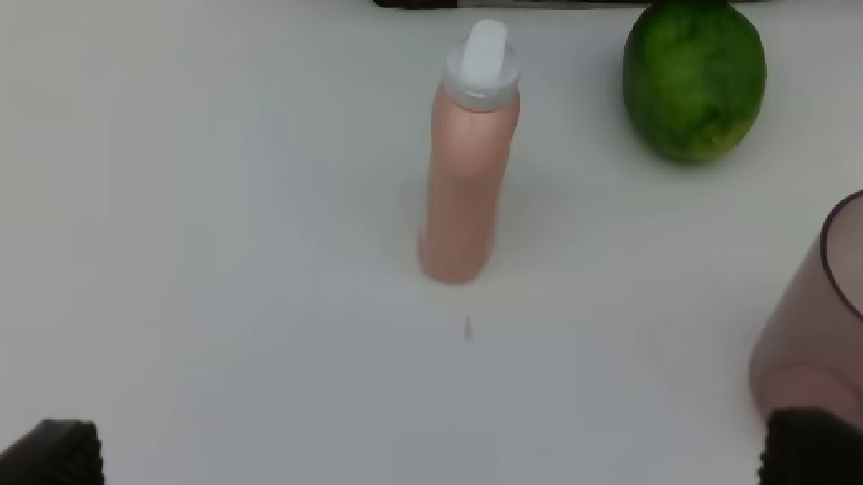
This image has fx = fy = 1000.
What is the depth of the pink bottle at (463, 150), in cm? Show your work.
Physical size: about 2.9 cm
Endpoints: (431, 144), (508, 159)
Size in pixels = sqrt((508 - 431)^2 + (159 - 144)^2) = 78 px
Depth = focal length * physical size / size in pixels = 1000 * 2.9 / 78 = 37.2 cm
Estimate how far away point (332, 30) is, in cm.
50.5
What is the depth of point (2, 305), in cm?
40.5
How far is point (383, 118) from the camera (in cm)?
47.4
